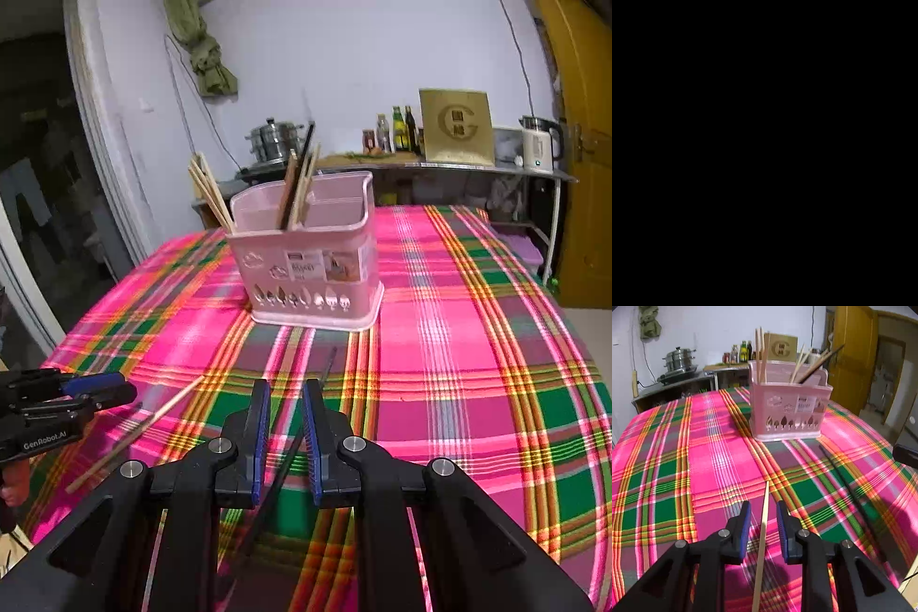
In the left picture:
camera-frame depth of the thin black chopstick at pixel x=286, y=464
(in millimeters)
185
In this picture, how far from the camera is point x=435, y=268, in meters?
0.360
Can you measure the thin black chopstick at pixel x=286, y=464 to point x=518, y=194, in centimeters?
160.3
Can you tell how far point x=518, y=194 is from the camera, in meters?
1.110
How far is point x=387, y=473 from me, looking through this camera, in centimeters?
6.5
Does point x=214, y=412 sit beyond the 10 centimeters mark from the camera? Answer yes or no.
Yes.
